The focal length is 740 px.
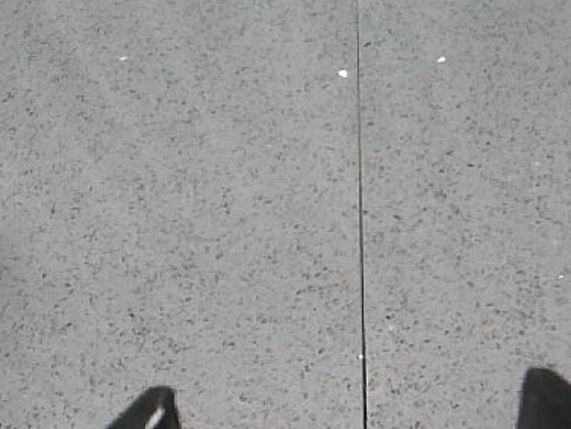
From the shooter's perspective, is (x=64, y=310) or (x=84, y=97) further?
(x=84, y=97)

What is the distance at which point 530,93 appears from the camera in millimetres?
414

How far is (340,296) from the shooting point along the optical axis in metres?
0.369

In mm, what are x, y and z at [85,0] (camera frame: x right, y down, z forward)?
(-141, -151, 548)

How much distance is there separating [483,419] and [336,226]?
126 mm

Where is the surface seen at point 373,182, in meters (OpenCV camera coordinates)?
(0.048, -0.017, 0.404)

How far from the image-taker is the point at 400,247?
0.377 m

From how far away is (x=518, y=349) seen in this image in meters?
0.333

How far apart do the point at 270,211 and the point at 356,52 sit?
12.4 centimetres

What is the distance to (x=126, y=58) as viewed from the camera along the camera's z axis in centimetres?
50.4

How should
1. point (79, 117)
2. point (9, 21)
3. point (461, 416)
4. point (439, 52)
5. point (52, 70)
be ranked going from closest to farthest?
point (461, 416)
point (439, 52)
point (79, 117)
point (52, 70)
point (9, 21)

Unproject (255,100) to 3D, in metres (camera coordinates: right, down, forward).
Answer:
(-0.018, -0.069, 0.458)

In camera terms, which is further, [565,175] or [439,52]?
[439,52]

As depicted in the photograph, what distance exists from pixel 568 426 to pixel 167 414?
5.3 cm

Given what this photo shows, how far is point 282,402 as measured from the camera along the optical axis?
0.345 meters

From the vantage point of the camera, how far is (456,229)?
0.375m

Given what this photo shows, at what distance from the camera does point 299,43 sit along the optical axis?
1.566 ft

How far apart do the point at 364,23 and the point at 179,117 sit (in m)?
0.131

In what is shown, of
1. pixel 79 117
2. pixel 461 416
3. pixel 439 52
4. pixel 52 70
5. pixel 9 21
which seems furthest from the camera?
pixel 9 21

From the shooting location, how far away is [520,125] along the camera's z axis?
1.323 feet

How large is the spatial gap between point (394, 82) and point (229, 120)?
10.1cm

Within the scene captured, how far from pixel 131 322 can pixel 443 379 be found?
0.161 meters
